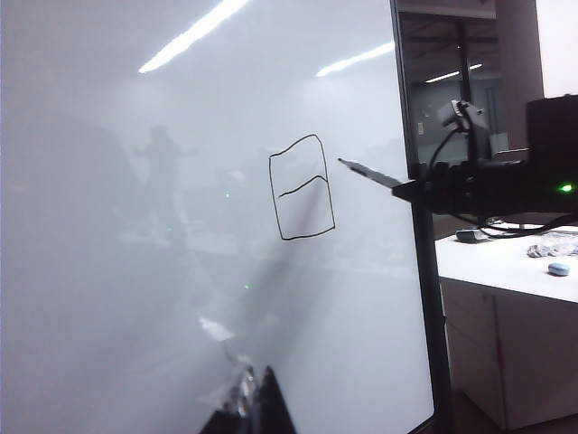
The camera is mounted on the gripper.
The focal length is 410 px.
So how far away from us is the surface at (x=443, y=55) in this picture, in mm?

~3621 millimetres

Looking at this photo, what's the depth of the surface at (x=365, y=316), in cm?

~66.9 centimetres

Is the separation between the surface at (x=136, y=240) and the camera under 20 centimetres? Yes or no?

No

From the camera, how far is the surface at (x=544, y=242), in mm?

~1517 millimetres

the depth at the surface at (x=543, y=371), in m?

~1.584 metres

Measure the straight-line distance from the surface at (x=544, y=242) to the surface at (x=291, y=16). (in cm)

~137.9 centimetres

